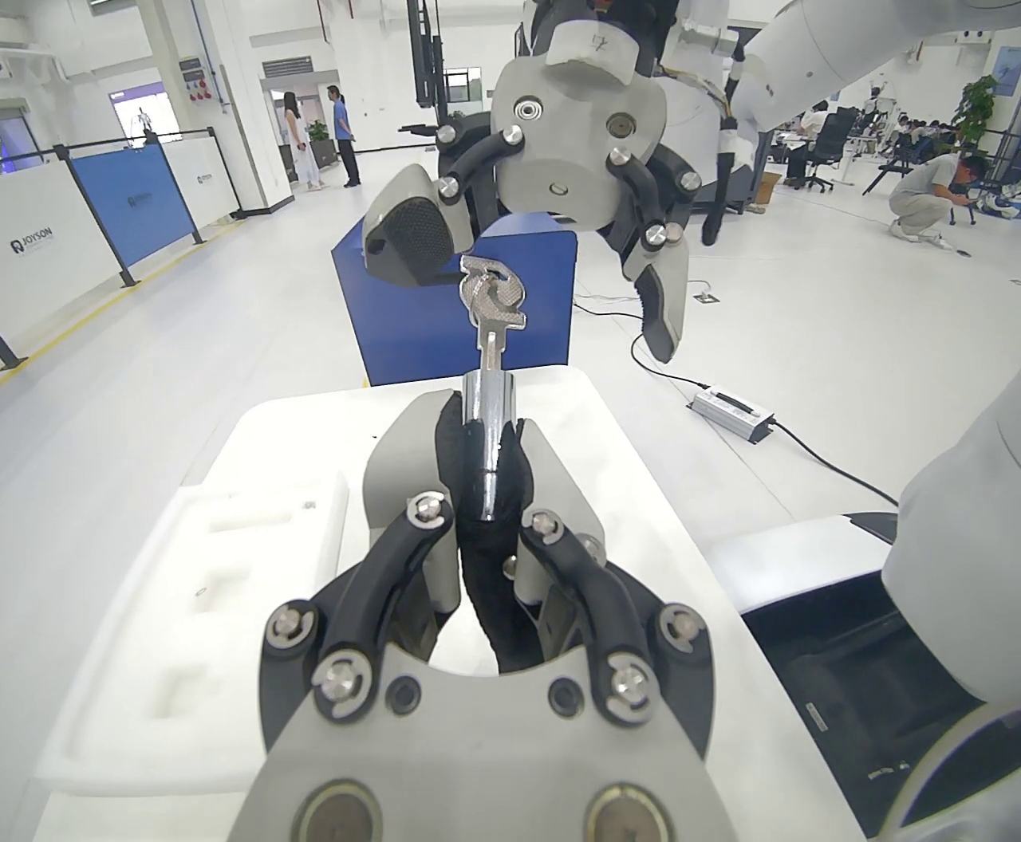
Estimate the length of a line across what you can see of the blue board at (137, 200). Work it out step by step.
Physical span ≈ 89.7 cm
Edge pixels: (114, 152), (160, 247)
Span in pixels = √((160 - 114)² + (247 - 152)²) = 106 px
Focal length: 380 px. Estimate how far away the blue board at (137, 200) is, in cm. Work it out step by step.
Distance = focal length × physical span / span in pixels = 380 × 89.7 / 106 = 321.6 cm
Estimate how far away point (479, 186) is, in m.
0.163
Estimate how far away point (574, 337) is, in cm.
207.2
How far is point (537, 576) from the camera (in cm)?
8.4
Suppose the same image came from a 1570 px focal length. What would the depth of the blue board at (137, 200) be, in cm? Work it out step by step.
Distance = focal length × physical span / span in pixels = 1570 × 89.7 / 106 = 1328.6 cm
